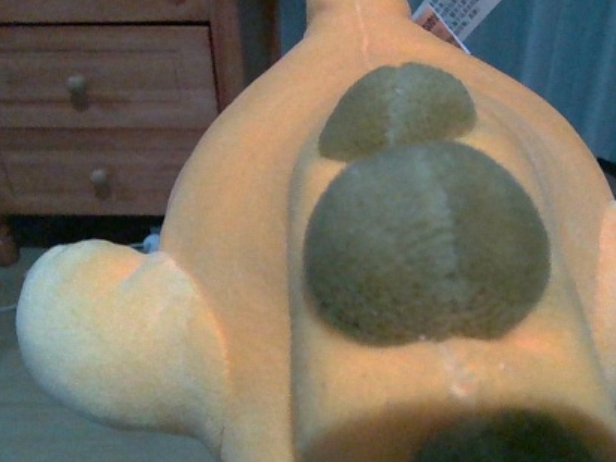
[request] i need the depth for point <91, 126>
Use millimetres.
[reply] 894 mm
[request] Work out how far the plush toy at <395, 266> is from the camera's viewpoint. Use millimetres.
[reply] 63 mm
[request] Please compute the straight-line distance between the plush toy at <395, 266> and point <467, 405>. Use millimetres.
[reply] 16 mm
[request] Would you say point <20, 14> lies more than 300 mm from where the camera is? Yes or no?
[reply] yes
